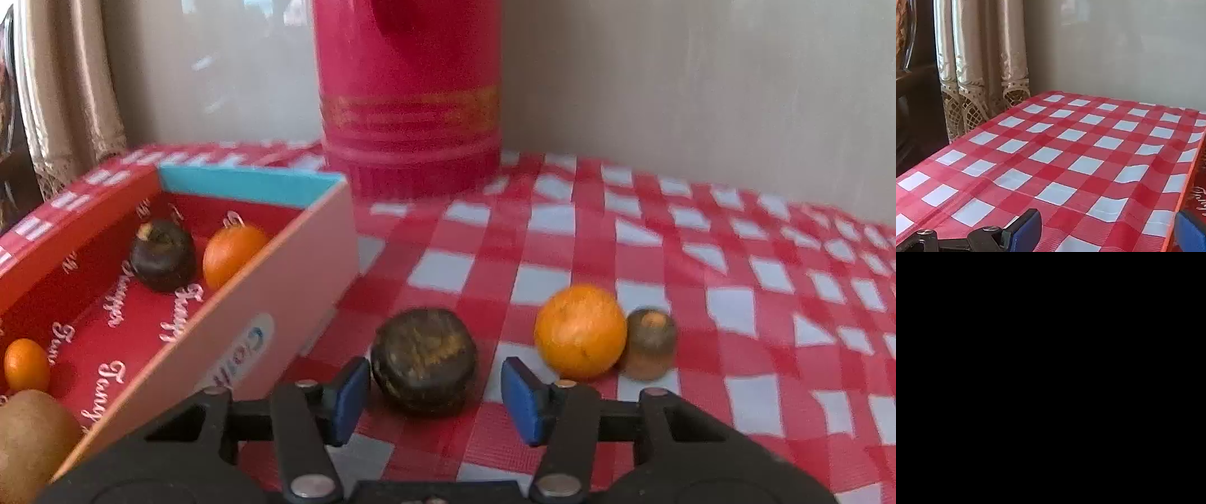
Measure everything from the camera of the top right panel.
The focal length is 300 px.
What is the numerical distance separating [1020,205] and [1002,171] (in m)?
0.07

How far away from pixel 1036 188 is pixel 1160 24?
37.7cm

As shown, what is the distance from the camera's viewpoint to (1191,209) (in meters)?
0.24

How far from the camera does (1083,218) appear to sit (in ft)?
0.81

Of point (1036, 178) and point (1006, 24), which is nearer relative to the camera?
point (1036, 178)

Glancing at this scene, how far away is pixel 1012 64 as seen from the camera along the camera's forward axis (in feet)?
1.99

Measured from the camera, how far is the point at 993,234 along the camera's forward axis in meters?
0.10

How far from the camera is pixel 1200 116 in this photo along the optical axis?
1.436 feet

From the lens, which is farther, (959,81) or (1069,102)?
(959,81)

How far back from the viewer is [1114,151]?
354 millimetres

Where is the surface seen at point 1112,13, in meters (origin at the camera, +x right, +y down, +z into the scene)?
(0.110, -0.216, 0.532)

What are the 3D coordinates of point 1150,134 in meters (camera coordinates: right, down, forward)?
(0.135, 0.011, 0.391)

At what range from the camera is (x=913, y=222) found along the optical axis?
0.842 feet

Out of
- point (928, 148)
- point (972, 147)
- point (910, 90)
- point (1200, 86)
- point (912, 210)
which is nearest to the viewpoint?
point (912, 210)

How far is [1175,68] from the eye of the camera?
19.67 inches

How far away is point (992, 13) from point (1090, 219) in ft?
1.60

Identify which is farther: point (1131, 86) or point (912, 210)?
point (1131, 86)

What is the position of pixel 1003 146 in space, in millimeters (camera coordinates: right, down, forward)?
(-64, 26, 389)

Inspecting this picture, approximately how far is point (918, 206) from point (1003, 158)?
4.83 inches

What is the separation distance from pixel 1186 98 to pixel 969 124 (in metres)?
0.43

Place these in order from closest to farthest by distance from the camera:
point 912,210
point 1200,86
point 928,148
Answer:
1. point 912,210
2. point 1200,86
3. point 928,148

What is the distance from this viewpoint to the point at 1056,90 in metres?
0.60

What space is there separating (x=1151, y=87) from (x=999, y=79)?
315 millimetres
